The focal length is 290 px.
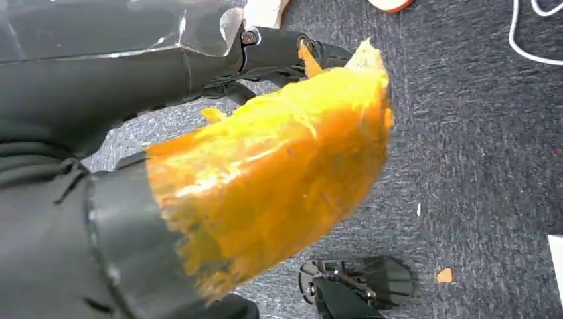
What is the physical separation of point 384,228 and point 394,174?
10.2cm

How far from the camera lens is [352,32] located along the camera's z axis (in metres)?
0.612

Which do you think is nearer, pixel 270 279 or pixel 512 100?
pixel 512 100

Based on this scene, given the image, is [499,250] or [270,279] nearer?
[499,250]

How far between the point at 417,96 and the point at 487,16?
0.572 ft

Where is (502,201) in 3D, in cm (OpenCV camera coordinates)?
(34.6, 6.4, 45.0)

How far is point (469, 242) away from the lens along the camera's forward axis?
46.4cm

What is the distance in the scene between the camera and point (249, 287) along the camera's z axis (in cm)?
66.1

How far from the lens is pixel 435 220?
49.2 cm

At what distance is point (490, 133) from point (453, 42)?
180 millimetres

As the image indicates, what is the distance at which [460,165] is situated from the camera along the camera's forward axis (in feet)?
1.589

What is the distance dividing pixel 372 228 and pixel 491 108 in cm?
29.0

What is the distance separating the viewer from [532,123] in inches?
17.54

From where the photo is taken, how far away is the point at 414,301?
0.490m

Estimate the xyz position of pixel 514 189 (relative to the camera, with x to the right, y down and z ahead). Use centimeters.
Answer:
(36.1, 4.5, 44.5)

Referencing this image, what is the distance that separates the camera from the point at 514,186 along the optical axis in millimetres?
446

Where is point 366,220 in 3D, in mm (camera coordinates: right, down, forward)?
(155, 114, 548)

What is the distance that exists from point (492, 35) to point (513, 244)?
35.1 centimetres

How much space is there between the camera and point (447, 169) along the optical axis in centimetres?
49.3

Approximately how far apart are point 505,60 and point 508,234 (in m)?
0.288
